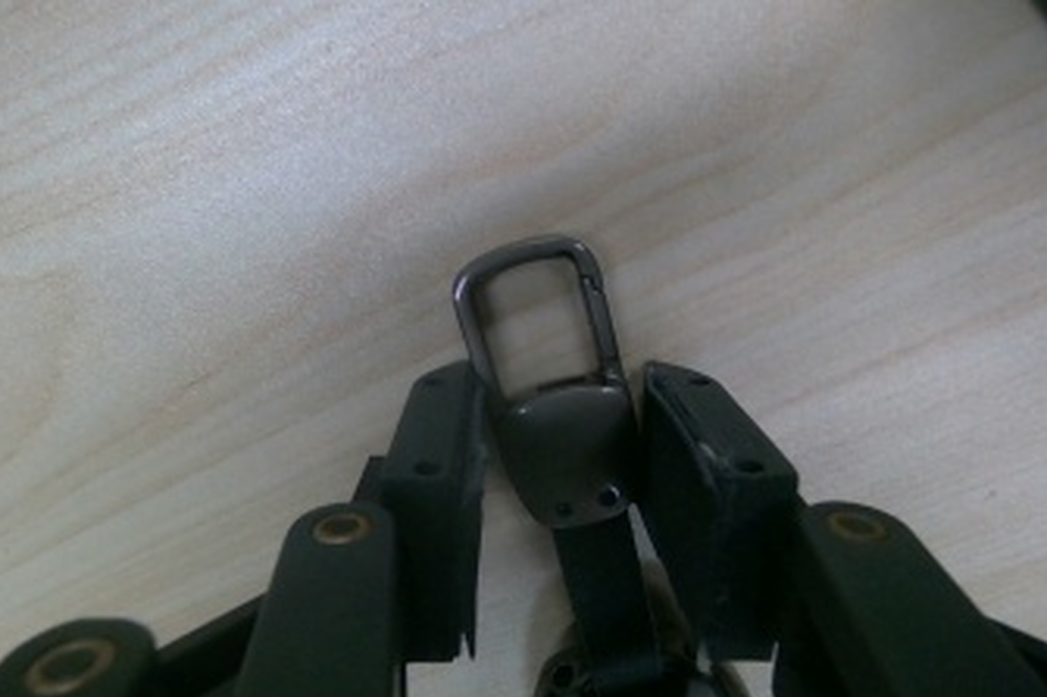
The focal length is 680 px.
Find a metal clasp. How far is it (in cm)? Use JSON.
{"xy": [564, 429], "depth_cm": 8.6}
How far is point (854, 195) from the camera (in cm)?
9.7
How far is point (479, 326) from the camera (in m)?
0.101
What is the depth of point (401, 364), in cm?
10.4
